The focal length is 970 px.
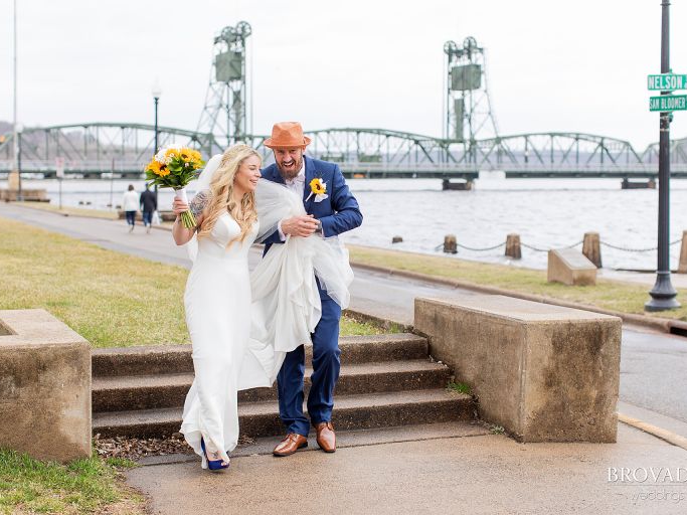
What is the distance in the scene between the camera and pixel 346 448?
6.21m

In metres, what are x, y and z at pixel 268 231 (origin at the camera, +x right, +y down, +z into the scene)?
(-0.47, -0.16, 6.10)

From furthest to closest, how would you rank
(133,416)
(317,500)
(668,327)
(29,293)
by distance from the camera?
(668,327) → (29,293) → (133,416) → (317,500)

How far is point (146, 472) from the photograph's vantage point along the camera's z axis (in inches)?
221

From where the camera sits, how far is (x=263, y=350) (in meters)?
6.10

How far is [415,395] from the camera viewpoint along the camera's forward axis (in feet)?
23.0

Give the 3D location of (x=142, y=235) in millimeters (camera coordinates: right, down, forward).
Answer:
(-5954, -640, 28779)

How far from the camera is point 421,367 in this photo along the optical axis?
7289 millimetres

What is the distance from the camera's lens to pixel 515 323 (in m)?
6.40

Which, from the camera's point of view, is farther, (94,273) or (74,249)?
(74,249)

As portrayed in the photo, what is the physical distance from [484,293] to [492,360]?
34.5ft

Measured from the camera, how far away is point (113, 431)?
20.0ft

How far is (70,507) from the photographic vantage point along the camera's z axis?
15.7 ft

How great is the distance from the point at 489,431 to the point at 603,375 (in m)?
0.85

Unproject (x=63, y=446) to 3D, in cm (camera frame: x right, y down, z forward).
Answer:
(-157, 106, 545)

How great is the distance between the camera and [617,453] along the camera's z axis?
629cm

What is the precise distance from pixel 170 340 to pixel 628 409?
3789 mm

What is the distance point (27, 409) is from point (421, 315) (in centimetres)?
341

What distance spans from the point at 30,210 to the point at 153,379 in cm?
4013

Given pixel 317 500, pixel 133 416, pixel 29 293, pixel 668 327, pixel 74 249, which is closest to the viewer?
pixel 317 500

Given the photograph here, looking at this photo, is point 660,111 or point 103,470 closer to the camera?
point 103,470

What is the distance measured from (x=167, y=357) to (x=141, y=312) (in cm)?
286

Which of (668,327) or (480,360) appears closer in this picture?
(480,360)
